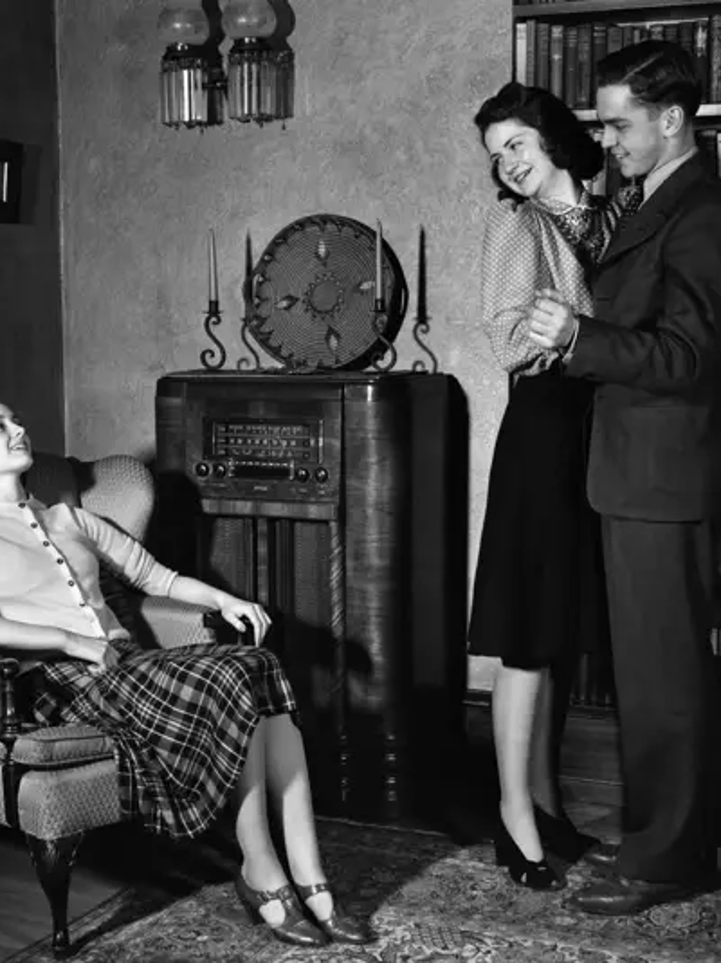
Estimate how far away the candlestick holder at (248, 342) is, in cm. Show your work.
Edge pixels: (247, 313), (244, 364)
Real size ≈ 14.6 cm
Size in the image = √((247 - 244)² + (364 - 313)²) = 51 px
Focal length ≈ 1600 px
Distance = focal length × real size / size in the image = 1600 × 14.6 / 51 = 458.0 cm
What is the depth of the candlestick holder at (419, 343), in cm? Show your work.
Edge pixels: (416, 313), (418, 369)
Real size ≈ 15.2 cm
Size in the image = √((418 - 416)² + (369 - 313)²) = 56 px
Distance = focal length × real size / size in the image = 1600 × 15.2 / 56 = 434.3 cm
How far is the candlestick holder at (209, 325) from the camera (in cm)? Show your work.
Edge pixels: (213, 299), (213, 371)
Real size ≈ 20.6 cm
Size in the image = 371 - 299 = 72 px
Distance = focal length × real size / size in the image = 1600 × 20.6 / 72 = 457.8 cm
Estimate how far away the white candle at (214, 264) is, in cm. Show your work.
Edge pixels: (212, 228), (214, 301)
Real size ≈ 20.5 cm
Size in the image = √((214 - 212)² + (301 - 228)²) = 73 px
Distance = focal length × real size / size in the image = 1600 × 20.5 / 73 = 449.3 cm
